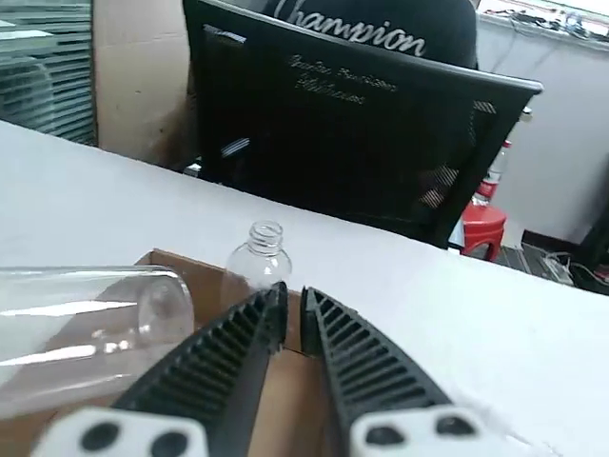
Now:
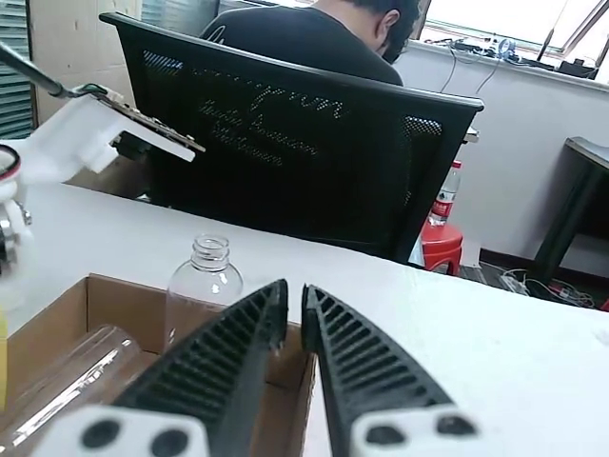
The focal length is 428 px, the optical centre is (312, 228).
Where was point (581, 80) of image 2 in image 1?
out of view
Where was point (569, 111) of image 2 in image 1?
out of view
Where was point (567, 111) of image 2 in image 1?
out of view
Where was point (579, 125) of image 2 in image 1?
out of view
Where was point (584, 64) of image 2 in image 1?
out of view
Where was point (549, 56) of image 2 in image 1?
out of view
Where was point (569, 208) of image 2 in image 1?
out of view
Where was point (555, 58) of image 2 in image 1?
out of view
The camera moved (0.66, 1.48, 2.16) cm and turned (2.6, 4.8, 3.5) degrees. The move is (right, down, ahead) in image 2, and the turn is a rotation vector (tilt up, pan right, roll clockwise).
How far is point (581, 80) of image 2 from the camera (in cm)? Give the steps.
Match in image 1: out of view, so can't triangulate
Depth ~ 193.9 cm
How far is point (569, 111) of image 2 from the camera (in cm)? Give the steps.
Match in image 1: out of view, so can't triangulate
Depth ~ 200.9 cm
